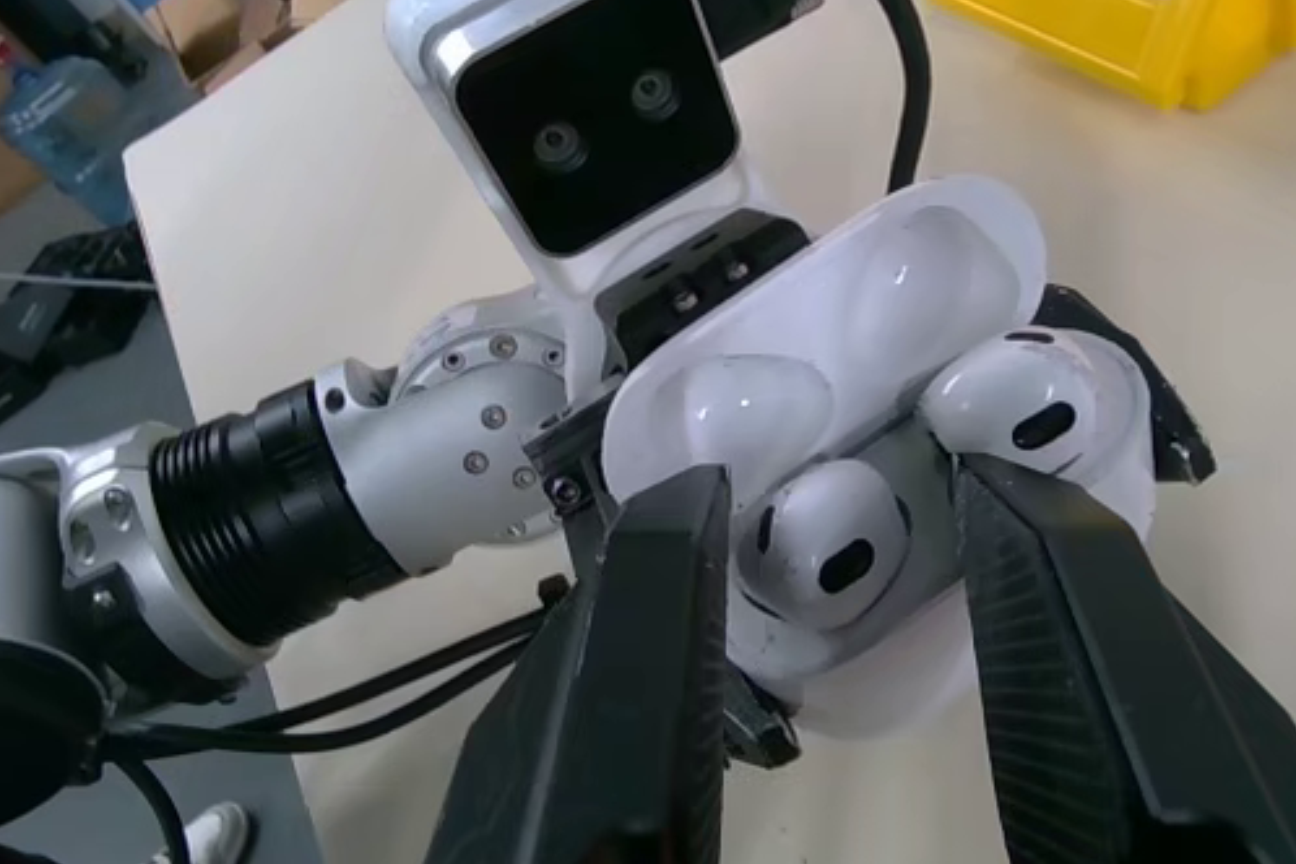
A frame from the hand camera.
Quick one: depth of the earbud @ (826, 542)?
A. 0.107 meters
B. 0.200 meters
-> A. 0.107 meters
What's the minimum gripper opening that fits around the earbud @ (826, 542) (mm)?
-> 19 millimeters.
